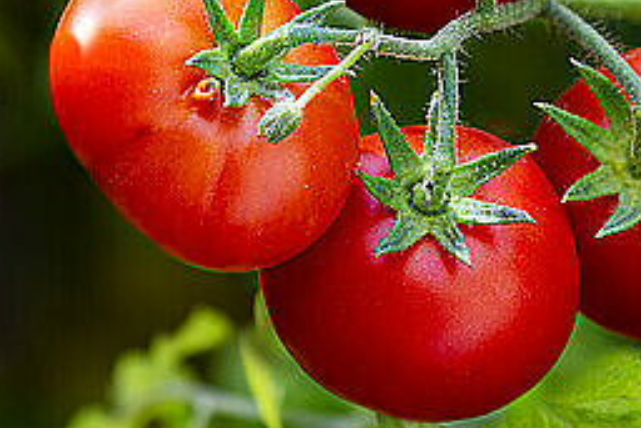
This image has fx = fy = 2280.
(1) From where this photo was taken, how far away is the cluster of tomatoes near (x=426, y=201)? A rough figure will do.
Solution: The camera is 39 centimetres from the cluster of tomatoes near (x=426, y=201).
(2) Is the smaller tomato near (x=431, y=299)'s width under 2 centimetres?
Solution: No.
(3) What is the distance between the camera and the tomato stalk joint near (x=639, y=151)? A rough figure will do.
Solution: 40 centimetres or so.
